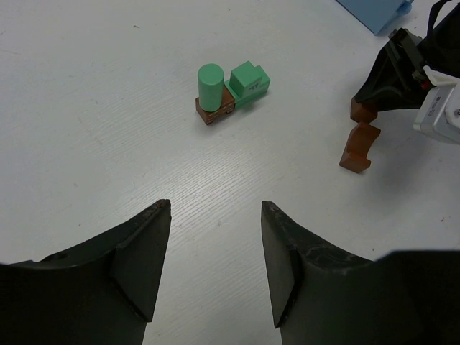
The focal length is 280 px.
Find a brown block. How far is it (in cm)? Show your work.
Position in the image: (363, 136)
Edge pixels: (352, 171), (368, 124)
Size in pixels = √((368 - 352)² + (171 - 124)²) = 50 px
True size ≈ 6.6 cm
Depth = focal length · true size / size in pixels = 280 · 6.6 / 50 = 37.0 cm
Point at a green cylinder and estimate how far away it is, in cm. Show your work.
Position in the image: (210, 73)
Edge pixels: (198, 87), (223, 87)
Size in pixels = 223 - 198 = 25 px
True size ≈ 2.8 cm
Depth = focal length · true size / size in pixels = 280 · 2.8 / 25 = 31.4 cm
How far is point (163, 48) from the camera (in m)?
0.425
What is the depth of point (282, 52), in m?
0.437
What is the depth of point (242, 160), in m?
0.383
